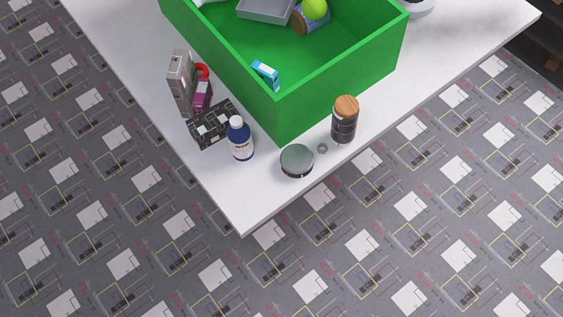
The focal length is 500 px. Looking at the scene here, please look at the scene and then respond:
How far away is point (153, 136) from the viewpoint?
7.474ft

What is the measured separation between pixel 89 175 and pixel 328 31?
1.308 meters

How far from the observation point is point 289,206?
2096mm

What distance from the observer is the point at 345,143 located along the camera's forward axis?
1.271m

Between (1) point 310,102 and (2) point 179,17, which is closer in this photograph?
(1) point 310,102

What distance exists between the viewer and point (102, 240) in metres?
2.063

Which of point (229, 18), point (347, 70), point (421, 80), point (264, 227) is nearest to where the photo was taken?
point (347, 70)

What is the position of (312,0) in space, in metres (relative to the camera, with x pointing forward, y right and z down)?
(1.321, 0.082, -0.417)

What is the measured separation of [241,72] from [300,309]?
1.075m

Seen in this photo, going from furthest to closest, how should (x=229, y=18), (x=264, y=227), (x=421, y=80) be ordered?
1. (x=264, y=227)
2. (x=229, y=18)
3. (x=421, y=80)

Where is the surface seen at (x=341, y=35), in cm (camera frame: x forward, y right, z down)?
(145.0, 17.4, -35.5)

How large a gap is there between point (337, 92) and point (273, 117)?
19.0cm

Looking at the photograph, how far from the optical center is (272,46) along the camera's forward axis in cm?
144.3

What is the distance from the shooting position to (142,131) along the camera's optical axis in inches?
90.26

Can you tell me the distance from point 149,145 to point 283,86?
107.3cm

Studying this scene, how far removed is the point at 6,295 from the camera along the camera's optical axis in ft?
6.486

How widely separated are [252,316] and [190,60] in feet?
3.532

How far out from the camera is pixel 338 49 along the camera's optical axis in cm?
142.8

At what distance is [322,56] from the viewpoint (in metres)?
1.418

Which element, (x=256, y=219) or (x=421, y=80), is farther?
(x=421, y=80)

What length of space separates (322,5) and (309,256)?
103.9cm

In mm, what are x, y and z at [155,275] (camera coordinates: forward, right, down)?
(1988, -500, 463)
